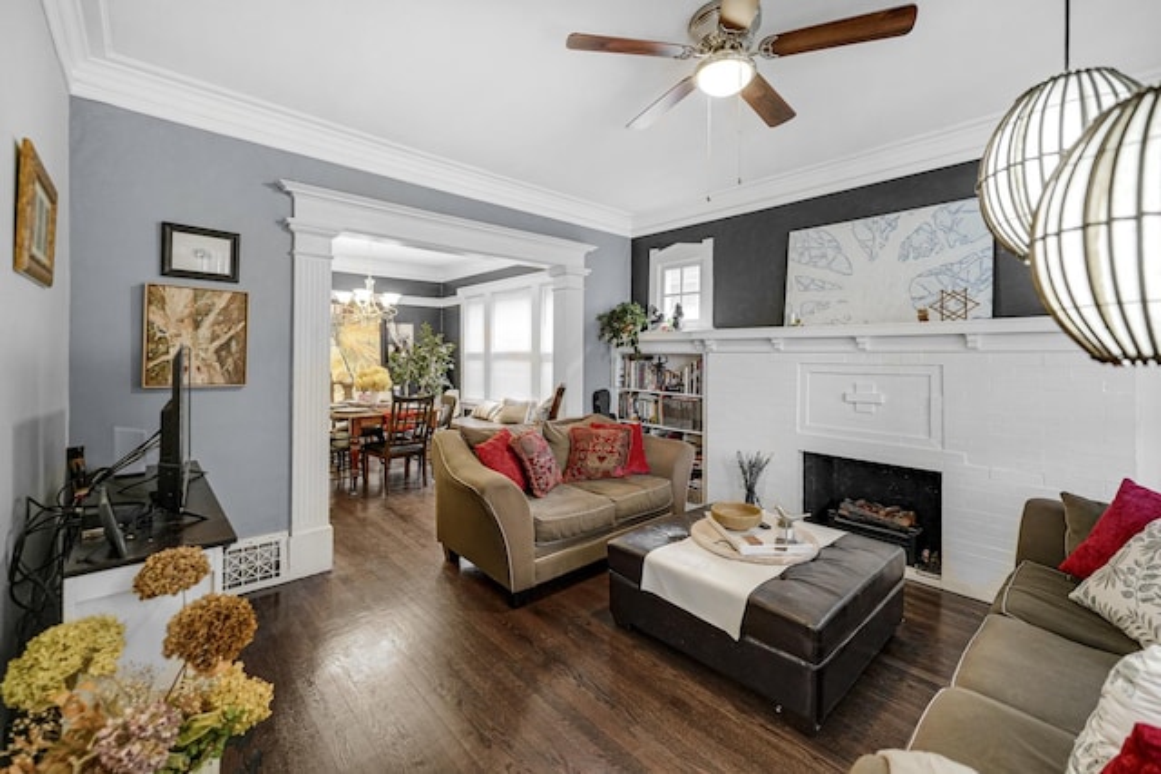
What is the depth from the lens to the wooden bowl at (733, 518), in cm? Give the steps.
Opposite edges: (710, 514), (762, 516)
Physical size across the line of sight ≈ 26.6 cm
Apparent size = √((762 - 710)² + (516 - 514)²) = 52 px
Focal length ≈ 510 px
Depth = focal length × physical size / apparent size = 510 × 26.6 / 52 = 260.9 cm
